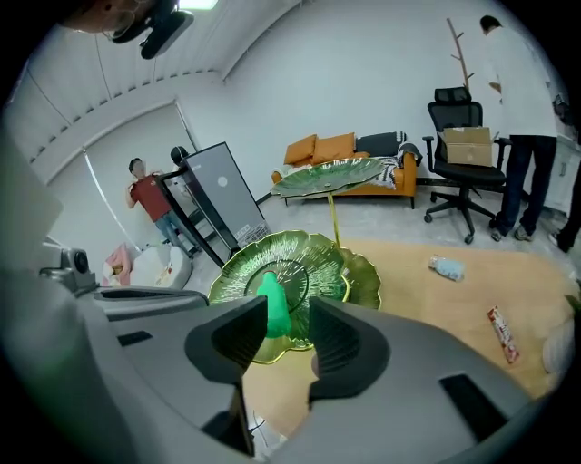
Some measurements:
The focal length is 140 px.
point (355, 154) observed depth: 1.40 meters.
farther object (point (237, 121) | point (287, 254)): Point (237, 121).
point (211, 221) distance from viewpoint: 1.33 meters.
camera-to-point (383, 125) distance: 1.15 meters.
more remote of point (294, 114) and point (350, 294): Point (294, 114).
point (383, 125) to point (294, 114) straight line: 1.24 meters.
distance between point (237, 121) and point (287, 254): 3.12 meters.
